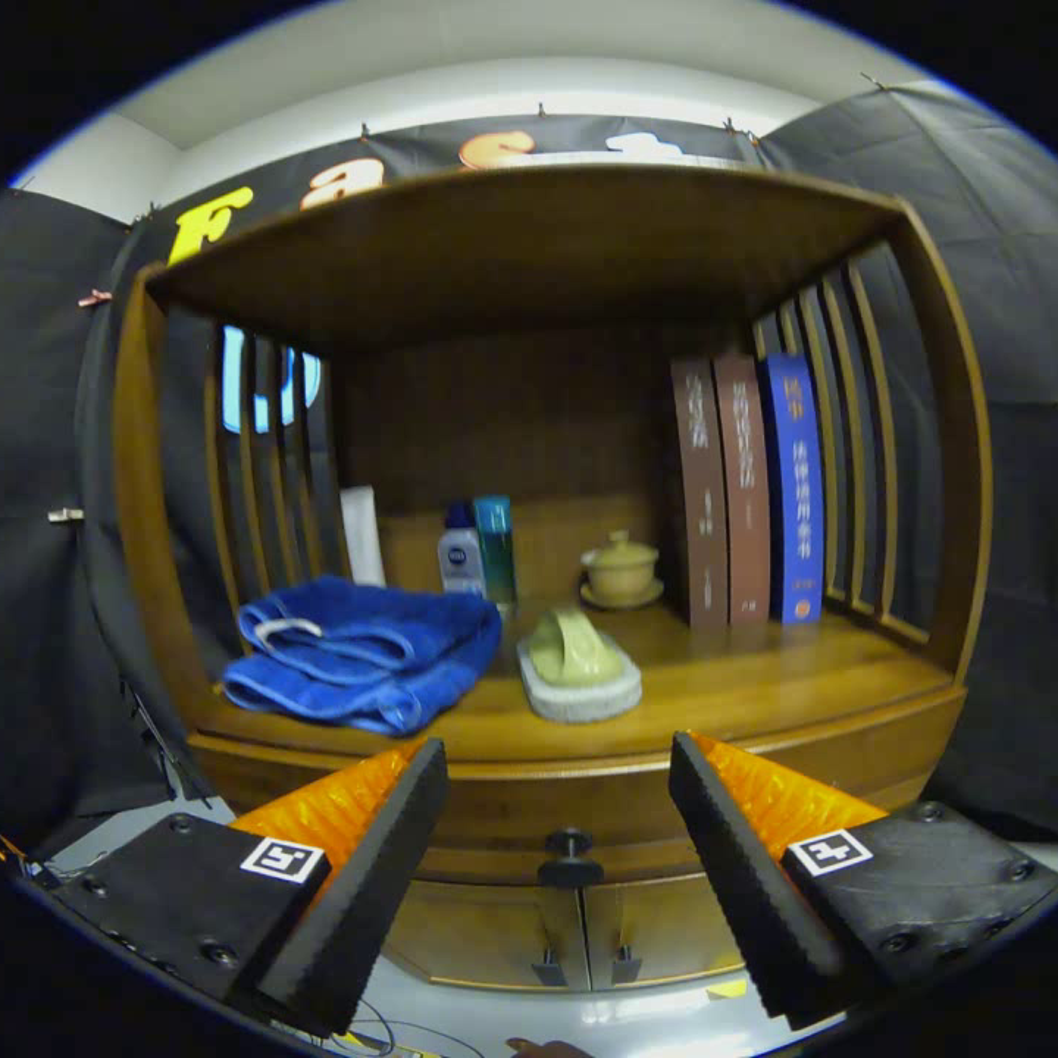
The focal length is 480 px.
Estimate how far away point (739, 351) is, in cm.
51.9
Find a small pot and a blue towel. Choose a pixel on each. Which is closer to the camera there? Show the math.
Small pot: pixel (620, 563), depth ≈ 46.6 cm
Blue towel: pixel (372, 656), depth ≈ 29.8 cm
Comparison: 29.8 < 46.6
Closer: blue towel
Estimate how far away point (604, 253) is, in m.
0.309
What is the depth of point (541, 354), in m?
0.530
